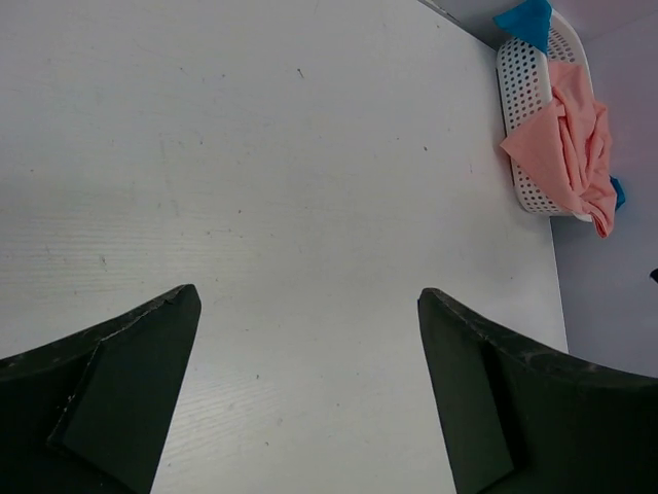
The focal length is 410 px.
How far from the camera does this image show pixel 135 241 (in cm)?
28.4

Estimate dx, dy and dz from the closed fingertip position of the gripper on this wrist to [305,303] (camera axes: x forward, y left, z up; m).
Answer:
(0.224, 0.009, -0.031)

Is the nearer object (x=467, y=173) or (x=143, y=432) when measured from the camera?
(x=143, y=432)

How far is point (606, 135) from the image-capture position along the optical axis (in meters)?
0.724

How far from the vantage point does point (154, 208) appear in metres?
0.295

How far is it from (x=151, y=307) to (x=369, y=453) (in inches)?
13.89

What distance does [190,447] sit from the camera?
11.45 inches

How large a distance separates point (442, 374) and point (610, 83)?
2.893 feet

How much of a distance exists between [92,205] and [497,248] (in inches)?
21.71

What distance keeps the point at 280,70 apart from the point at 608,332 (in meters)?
0.764

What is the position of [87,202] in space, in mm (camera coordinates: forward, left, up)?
(267, 156, 32)

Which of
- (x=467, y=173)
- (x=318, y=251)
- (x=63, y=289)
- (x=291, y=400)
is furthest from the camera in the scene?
(x=467, y=173)

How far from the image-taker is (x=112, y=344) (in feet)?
0.302

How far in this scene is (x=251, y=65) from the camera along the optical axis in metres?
0.364

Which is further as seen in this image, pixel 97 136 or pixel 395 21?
pixel 395 21

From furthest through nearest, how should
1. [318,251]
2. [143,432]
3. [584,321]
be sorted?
1. [584,321]
2. [318,251]
3. [143,432]

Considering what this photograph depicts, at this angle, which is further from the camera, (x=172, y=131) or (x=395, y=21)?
(x=395, y=21)

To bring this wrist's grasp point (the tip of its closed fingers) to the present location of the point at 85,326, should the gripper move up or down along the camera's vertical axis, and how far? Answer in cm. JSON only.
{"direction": "down", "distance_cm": 3.2}

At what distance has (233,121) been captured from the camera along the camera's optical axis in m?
0.346

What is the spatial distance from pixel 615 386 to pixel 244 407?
0.999 feet

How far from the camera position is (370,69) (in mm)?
472

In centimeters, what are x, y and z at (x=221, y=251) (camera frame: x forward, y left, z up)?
(32.5, 8.0, 0.0)

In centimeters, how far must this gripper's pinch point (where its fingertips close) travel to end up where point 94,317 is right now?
18.4

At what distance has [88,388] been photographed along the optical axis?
0.271 feet

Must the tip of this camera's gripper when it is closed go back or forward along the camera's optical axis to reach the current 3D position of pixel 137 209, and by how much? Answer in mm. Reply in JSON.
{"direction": "forward", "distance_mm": 137}

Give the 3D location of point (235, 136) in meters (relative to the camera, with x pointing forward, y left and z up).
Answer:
(0.345, 0.073, 0.098)
